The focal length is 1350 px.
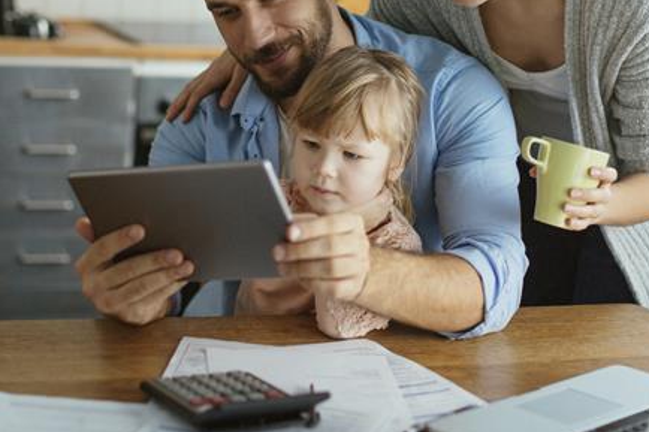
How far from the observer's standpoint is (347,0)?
436 cm

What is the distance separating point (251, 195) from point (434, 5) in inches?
34.5

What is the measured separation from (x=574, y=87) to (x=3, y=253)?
2109 millimetres

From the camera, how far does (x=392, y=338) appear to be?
1.72 m

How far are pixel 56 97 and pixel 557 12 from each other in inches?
73.7

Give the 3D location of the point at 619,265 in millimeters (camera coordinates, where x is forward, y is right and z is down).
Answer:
(2229, 483, 80)

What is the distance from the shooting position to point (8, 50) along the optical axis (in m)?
3.60

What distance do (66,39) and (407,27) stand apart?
1699 mm

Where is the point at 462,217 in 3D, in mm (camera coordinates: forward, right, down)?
(1895, 193, 2)

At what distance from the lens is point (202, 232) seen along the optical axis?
1.59 m

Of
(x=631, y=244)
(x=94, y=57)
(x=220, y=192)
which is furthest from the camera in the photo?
(x=94, y=57)

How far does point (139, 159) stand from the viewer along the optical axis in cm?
385

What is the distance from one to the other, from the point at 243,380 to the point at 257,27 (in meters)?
0.72

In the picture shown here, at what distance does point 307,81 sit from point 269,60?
7.4 inches

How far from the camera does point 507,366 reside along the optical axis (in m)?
1.65

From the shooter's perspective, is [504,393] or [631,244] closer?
[504,393]

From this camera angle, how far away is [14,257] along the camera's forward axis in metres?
3.80

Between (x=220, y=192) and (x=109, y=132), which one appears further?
(x=109, y=132)

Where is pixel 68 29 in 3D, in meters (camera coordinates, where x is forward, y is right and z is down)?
(4.07, -0.78, -0.57)

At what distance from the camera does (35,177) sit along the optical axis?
12.3 ft

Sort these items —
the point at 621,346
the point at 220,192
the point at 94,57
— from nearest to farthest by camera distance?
the point at 220,192
the point at 621,346
the point at 94,57

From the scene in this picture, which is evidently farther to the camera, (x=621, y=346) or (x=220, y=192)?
(x=621, y=346)

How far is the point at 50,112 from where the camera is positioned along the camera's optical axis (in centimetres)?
369
